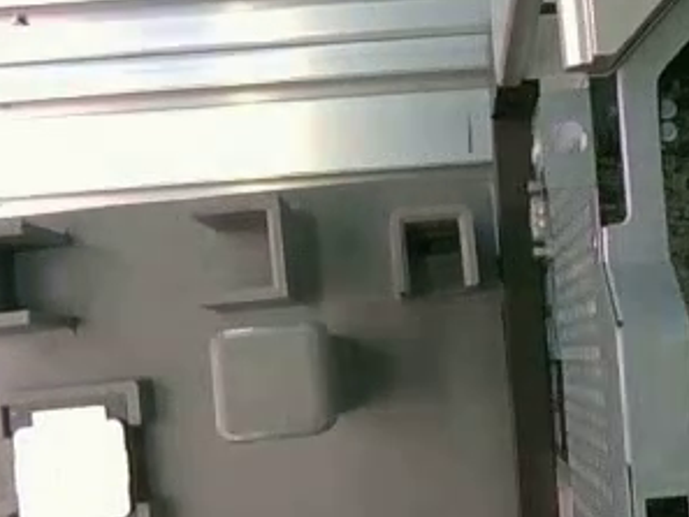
How much depth separates the spot at [571, 52] from the spot at [242, 483], in cm? Roughly is fine. Number only. 15
Distance from the spot at [274, 154] to the spot at [10, 205], in cm? Roughly is fine. Number only. 11
For this image, is the spot at [200, 184] less than 80 cm away from the camera? Write 1 for yes and 0 for no. 1
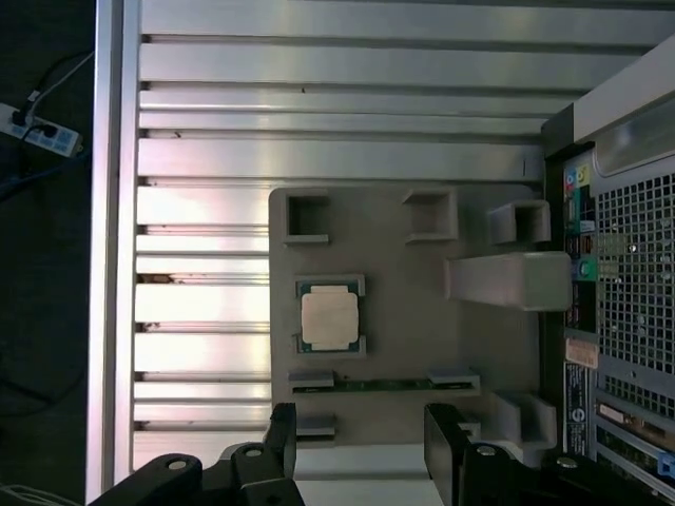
Distance from the spot at [506, 371] to the spot at [608, 304], in cm? Roughly is fine. Number only. 9
For this image, is the spot at [116, 227] less than 20 cm away from the camera? Write 1 for yes and 0 for no. 0
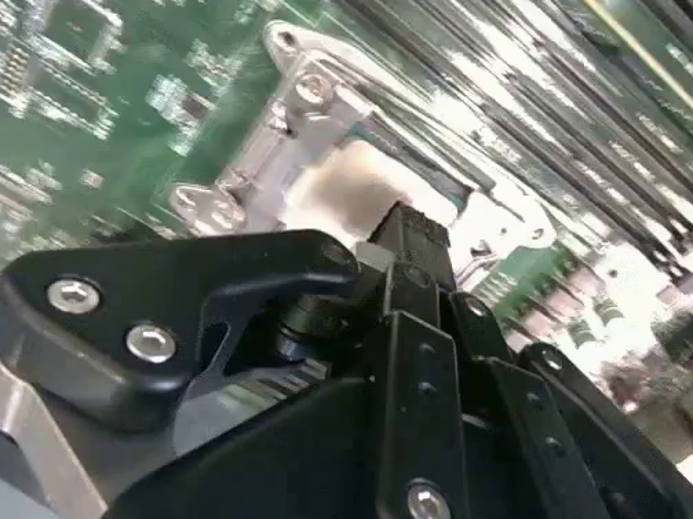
Distance from the spot at [663, 165] to the spot at [339, 209], in cm? Roughly is fine. Number only. 10
For this image, is the spot at [504, 26] less than 30 cm away from the camera? Write 1 for yes and 0 for no. 1
